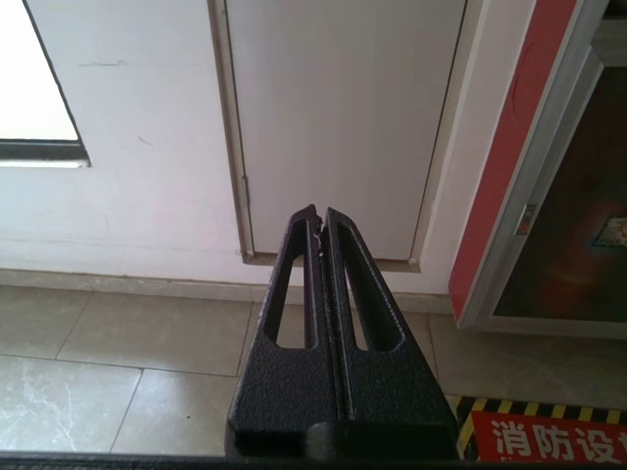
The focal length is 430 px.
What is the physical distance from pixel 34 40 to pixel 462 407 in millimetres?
1476

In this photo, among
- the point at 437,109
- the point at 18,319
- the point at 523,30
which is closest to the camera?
the point at 523,30

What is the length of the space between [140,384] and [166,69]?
893 millimetres

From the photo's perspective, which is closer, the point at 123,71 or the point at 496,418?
the point at 123,71

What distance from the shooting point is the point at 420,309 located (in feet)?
4.69

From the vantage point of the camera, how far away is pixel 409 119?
3.487 ft

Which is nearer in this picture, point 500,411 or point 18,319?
point 500,411

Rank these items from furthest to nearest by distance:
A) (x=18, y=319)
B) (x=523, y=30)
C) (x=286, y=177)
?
(x=18, y=319) > (x=286, y=177) > (x=523, y=30)

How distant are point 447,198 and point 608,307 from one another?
1.586 ft

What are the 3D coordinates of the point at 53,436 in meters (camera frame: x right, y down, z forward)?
(-0.719, 0.558, 1.115)

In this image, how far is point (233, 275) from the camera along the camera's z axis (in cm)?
140.6

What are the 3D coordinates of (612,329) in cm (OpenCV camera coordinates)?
(77.9, 24.9, 116.9)

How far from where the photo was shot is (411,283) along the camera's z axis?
1385mm

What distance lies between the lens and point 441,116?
105.3 centimetres

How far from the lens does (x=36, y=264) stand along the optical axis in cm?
143.2

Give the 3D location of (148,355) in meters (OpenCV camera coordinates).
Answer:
(-0.523, 0.381, 1.304)

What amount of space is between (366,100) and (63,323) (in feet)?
3.96

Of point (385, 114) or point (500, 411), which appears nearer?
point (385, 114)

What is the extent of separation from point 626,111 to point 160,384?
1.29 m

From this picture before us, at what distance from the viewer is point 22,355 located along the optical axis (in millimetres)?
1288

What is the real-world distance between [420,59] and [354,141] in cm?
24.3

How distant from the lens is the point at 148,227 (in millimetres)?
1286

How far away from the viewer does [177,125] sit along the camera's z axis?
3.468 feet
